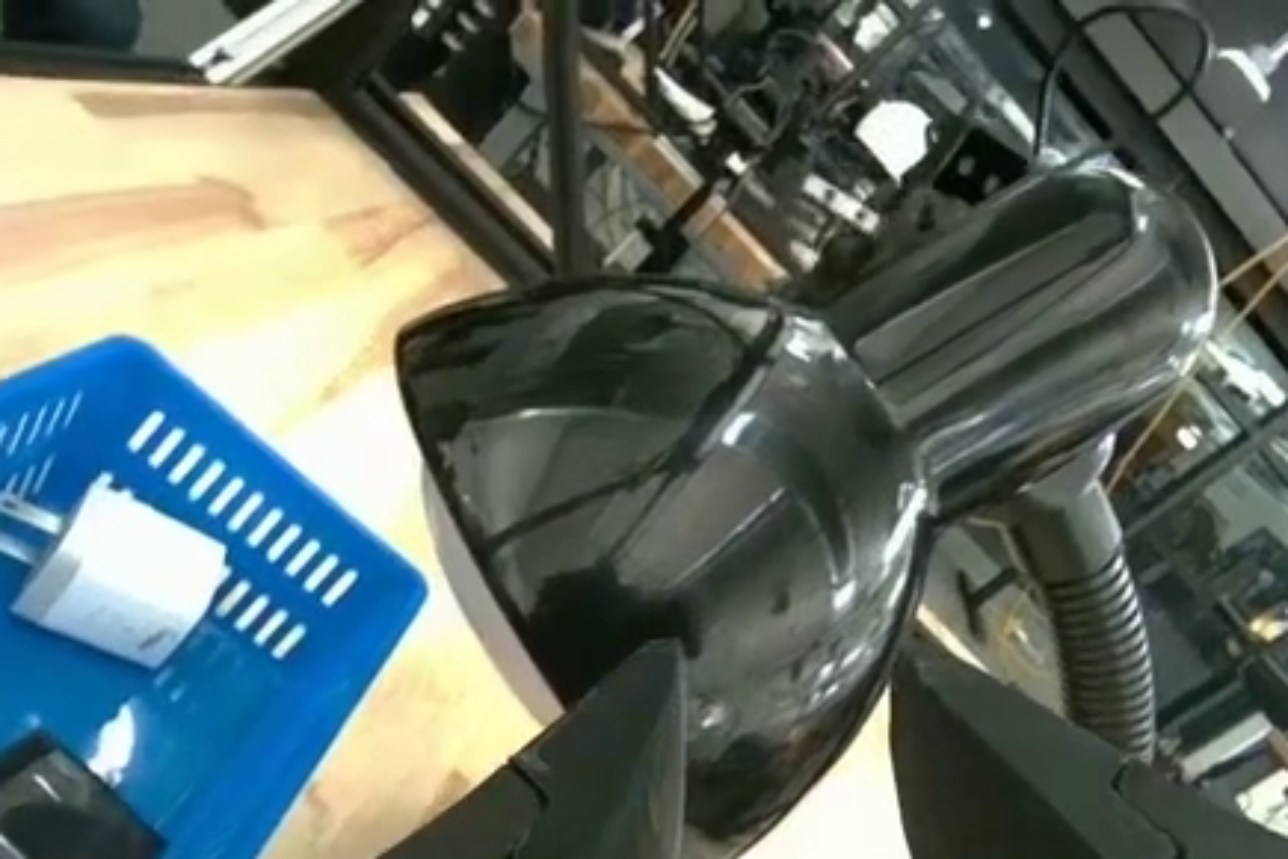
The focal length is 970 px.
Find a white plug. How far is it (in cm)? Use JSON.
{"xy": [122, 579], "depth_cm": 25.5}
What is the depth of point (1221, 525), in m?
4.530
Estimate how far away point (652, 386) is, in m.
0.167
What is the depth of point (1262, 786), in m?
3.495
